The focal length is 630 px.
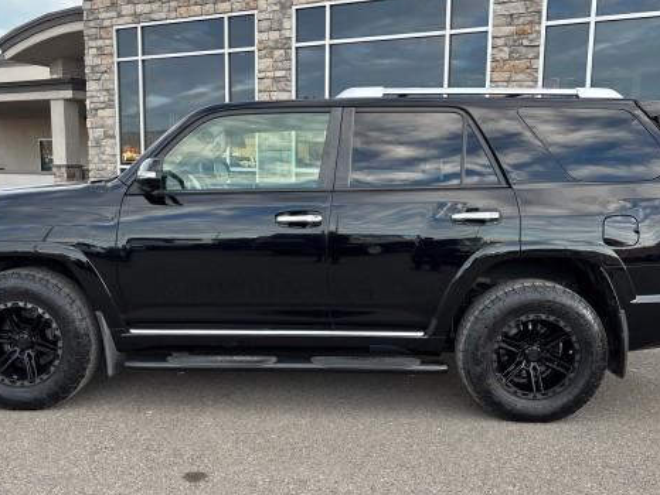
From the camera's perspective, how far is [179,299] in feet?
12.1

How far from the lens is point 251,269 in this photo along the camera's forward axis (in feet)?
11.9

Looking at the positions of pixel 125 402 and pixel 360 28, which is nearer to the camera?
pixel 125 402

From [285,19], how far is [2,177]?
10659mm

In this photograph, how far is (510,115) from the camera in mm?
3773

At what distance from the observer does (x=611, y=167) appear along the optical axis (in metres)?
3.68

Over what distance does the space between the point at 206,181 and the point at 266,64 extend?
7.80 m

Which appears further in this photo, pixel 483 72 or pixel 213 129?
pixel 483 72

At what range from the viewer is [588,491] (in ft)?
9.59

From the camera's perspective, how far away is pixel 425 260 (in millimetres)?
3610

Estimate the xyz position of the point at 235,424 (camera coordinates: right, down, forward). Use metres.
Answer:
(-0.55, 1.03, 3.64)

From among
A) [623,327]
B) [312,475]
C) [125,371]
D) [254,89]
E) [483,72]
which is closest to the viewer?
[312,475]

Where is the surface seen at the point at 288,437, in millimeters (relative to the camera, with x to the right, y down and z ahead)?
(-231, 1054, 3475)

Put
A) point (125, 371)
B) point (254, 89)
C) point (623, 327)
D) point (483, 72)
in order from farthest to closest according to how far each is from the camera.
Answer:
point (254, 89)
point (483, 72)
point (125, 371)
point (623, 327)

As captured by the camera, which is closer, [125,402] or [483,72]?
[125,402]

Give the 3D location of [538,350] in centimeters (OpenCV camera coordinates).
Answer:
(121, 60, 367)

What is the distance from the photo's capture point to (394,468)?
3.13 metres

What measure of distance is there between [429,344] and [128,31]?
10868 millimetres

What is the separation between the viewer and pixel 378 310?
3691 mm

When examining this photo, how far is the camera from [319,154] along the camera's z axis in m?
3.80

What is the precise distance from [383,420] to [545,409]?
945 mm

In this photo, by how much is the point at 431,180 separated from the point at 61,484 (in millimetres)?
2515

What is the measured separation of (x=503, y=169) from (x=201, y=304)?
1936 millimetres
